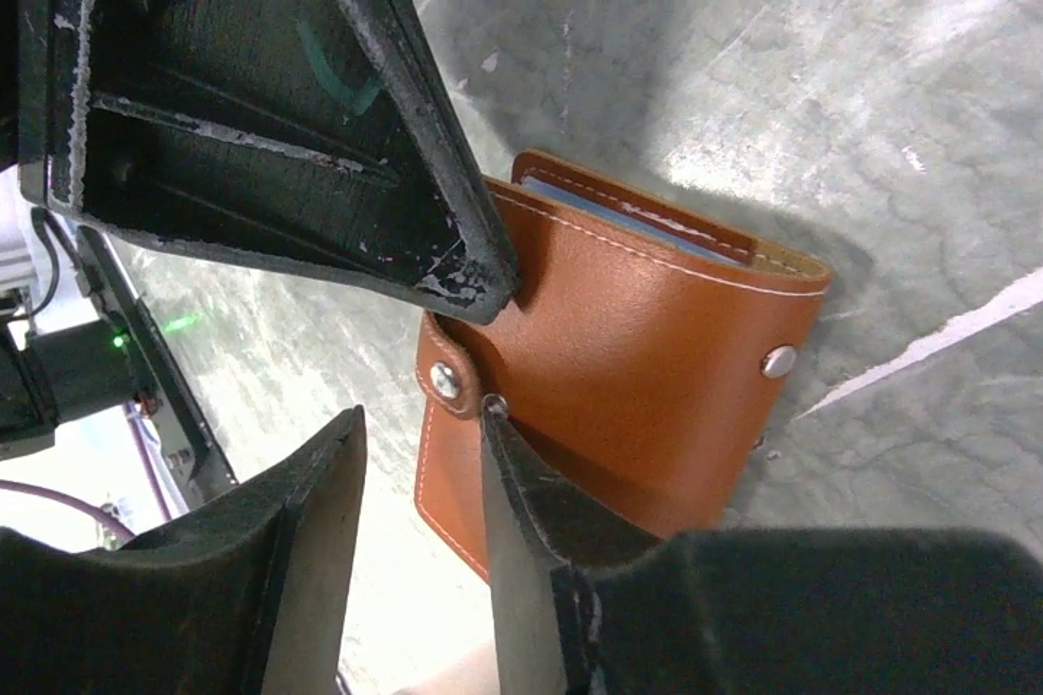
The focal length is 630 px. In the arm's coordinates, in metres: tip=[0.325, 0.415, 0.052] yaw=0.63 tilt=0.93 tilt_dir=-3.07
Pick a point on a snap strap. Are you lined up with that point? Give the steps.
Snap strap: pixel (458, 362)
Going straight down, the gripper lands at: (450, 410)
Error right in the picture ~ 0.003 m
Error up in the picture ~ 0.014 m
Picture right, in the arm's axes = (cos(yaw), sin(yaw)) = (cos(0.63), sin(0.63)) = (0.808, 0.589)
Picture up, in the arm's axes = (-sin(yaw), cos(yaw)) = (-0.589, 0.808)
Move = error right * picture right + error up * picture up = 0.003 * (0.808, 0.589) + 0.014 * (-0.589, 0.808) = (-0.006, 0.013) m
Target = tip + move = (0.325, 0.415) + (-0.006, 0.013) = (0.319, 0.428) m
Distance to move = sqrt((-0.006)**2 + 0.013**2) = 0.014 m
Lined up (within 0.02 m)? 0.014 < 0.02, so yes
